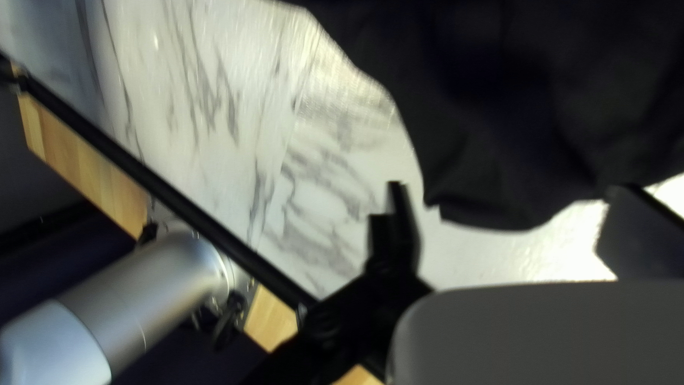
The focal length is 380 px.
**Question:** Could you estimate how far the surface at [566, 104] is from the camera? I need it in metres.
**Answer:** Roughly 0.219 m

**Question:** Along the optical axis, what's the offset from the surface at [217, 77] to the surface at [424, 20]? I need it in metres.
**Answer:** Roughly -0.122 m

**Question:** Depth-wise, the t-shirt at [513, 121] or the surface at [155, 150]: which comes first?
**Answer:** The t-shirt at [513, 121]

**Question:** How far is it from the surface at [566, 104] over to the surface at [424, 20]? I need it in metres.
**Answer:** Roughly 0.094 m

